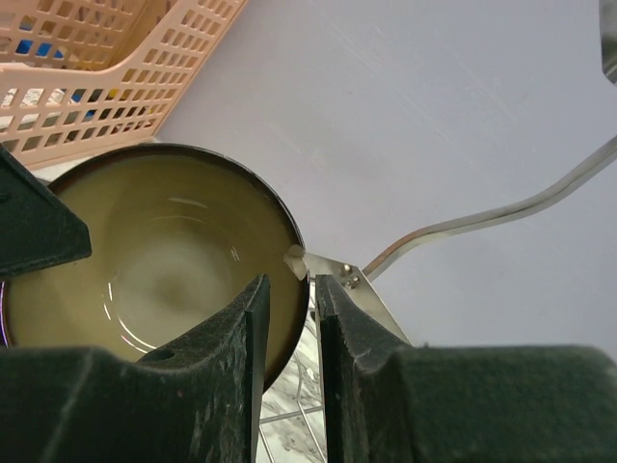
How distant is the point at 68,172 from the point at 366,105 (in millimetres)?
358

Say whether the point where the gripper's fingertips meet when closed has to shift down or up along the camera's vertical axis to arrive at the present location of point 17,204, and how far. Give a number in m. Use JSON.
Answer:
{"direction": "up", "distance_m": 0.027}

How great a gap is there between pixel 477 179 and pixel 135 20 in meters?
0.431

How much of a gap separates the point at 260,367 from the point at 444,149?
397 mm

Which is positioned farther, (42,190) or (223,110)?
(223,110)

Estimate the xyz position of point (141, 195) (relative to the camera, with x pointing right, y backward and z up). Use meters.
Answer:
(-0.070, -0.156, 0.016)

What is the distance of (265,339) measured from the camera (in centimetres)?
13.6

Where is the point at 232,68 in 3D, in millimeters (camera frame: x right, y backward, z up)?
(-89, -434, 190)

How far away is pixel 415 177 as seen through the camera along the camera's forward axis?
0.462 m

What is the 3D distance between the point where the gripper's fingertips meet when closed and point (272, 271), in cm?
1.3

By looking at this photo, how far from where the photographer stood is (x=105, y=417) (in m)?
0.035

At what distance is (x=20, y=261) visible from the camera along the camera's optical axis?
11.5 centimetres

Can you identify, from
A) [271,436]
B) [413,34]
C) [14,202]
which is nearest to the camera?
[14,202]

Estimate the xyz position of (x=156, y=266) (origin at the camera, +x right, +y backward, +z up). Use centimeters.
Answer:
(-6.8, -16.7, -1.5)

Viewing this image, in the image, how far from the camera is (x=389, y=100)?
43.3 centimetres

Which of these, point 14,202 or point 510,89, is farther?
point 510,89

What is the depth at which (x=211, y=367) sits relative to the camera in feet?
0.207

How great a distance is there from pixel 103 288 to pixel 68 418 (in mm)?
142

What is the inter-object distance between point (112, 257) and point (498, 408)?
16.2 cm

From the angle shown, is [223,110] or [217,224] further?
[223,110]

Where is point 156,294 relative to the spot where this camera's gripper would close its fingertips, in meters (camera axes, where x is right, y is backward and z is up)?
(-0.061, -0.017, -0.009)

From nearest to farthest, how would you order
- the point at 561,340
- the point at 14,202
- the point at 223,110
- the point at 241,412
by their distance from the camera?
1. the point at 241,412
2. the point at 14,202
3. the point at 223,110
4. the point at 561,340

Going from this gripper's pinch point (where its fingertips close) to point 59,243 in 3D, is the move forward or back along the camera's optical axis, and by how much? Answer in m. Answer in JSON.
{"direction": "back", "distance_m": 0.019}

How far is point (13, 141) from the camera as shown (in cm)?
25.0

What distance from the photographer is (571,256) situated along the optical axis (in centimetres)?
48.5

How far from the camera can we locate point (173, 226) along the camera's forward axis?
16.7 cm

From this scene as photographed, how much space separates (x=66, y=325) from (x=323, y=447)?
0.224m
